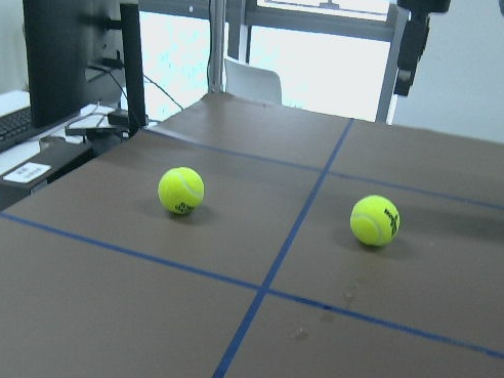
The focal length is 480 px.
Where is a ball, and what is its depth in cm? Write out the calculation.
Location: (181, 189)
Edges: (181, 167), (181, 214)
Span in the image = 214 - 167 = 47 px
True span ≈ 7.4 cm
Depth = focal length · true span / span in the image = 480 · 7.4 / 47 = 75.6 cm
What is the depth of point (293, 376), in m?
0.510
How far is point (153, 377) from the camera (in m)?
0.499
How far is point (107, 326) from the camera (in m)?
0.563
